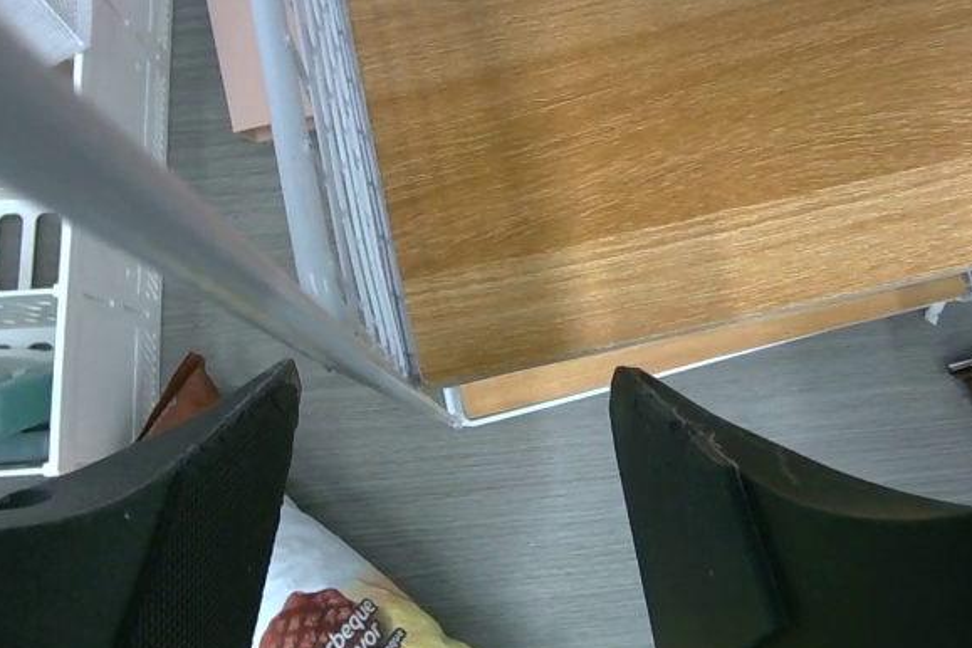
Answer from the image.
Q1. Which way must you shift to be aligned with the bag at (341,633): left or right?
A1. left

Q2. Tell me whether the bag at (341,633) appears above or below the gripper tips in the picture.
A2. below

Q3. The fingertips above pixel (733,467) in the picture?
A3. yes

